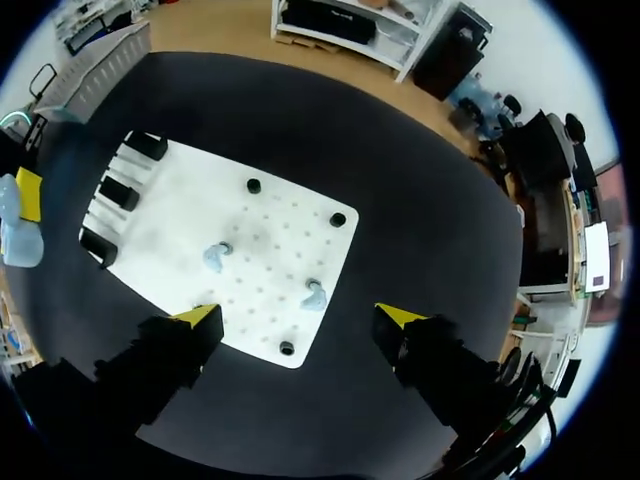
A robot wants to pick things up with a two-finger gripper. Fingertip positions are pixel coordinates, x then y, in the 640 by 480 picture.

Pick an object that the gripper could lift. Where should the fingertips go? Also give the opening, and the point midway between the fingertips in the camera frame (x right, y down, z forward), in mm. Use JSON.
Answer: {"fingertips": [[200, 258], [238, 252]], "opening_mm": 34, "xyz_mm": [-72, 18, 165]}

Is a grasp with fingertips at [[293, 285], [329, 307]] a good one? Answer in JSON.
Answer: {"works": true}

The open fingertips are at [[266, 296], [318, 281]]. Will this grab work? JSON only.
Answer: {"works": false, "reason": "slips"}

